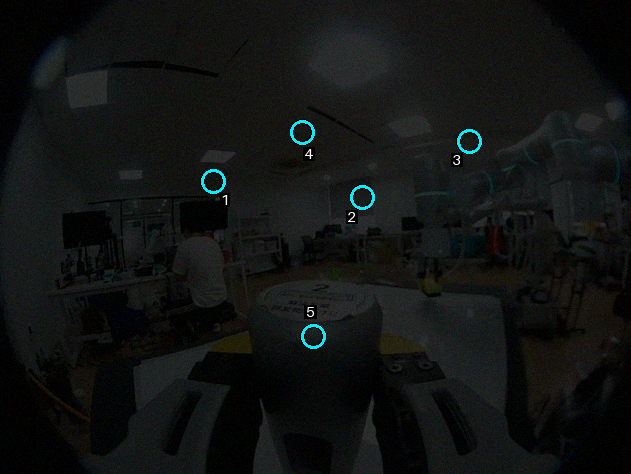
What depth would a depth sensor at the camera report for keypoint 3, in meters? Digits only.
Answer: 2.87
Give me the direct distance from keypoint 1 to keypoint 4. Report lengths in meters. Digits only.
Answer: 3.22
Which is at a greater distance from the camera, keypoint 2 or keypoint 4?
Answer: keypoint 2
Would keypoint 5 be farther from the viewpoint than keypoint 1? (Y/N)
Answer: N
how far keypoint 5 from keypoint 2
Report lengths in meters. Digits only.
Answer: 5.88
